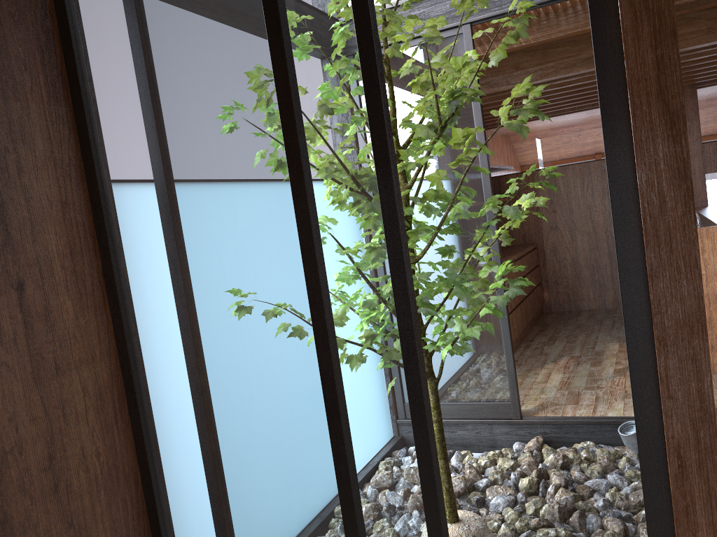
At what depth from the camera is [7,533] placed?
1.60 metres

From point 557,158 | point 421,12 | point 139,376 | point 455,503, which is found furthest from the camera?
point 557,158

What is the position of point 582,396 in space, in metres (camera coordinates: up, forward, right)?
(-0.78, 3.87, 1.33)

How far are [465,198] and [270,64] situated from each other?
0.89 metres

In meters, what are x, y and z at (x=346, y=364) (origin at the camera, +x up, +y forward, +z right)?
(-0.26, 1.72, -0.06)

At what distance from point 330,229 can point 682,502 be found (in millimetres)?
1048

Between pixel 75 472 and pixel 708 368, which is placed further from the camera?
pixel 75 472

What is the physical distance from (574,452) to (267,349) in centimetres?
215

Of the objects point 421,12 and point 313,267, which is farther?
point 421,12

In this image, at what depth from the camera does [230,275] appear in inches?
70.0

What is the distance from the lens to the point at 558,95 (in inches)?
216

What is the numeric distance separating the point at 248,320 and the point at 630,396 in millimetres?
2834

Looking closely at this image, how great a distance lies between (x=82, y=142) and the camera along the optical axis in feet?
6.28

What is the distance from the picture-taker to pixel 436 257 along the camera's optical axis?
370cm

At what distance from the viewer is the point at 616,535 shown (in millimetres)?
2469

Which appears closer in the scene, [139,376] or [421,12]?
[139,376]

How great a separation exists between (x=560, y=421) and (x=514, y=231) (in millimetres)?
3555

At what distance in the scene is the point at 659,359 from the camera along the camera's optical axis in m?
1.32

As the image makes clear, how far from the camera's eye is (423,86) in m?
2.34

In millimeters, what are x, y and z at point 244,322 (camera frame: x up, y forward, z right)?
(-146, 1783, -358)

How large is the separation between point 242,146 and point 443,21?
86 centimetres

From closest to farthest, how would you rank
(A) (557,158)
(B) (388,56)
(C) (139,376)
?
(C) (139,376), (B) (388,56), (A) (557,158)

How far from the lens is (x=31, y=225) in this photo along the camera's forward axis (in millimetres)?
1746
